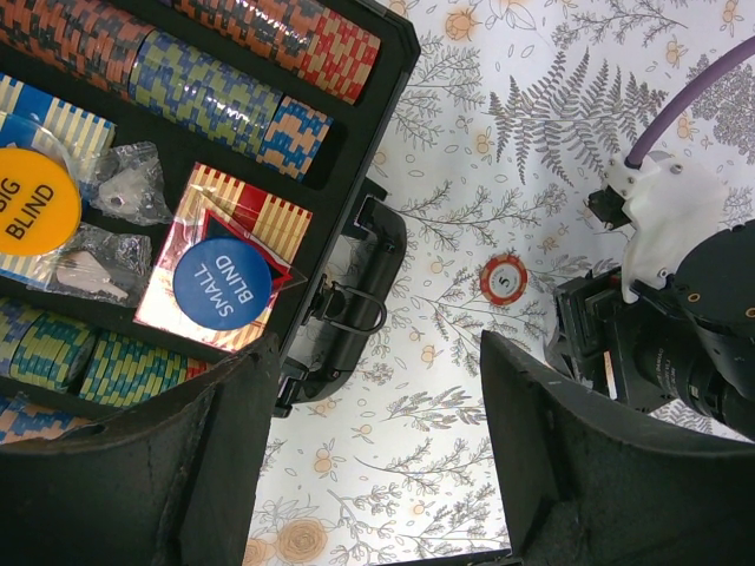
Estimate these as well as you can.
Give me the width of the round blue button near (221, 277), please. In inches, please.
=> That'd be about 1.9 inches.
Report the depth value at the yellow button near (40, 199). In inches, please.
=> 8.2 inches.
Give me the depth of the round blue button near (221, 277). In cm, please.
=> 23.5 centimeters or so.
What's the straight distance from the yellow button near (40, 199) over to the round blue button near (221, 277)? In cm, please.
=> Best guess: 8.6 centimeters.
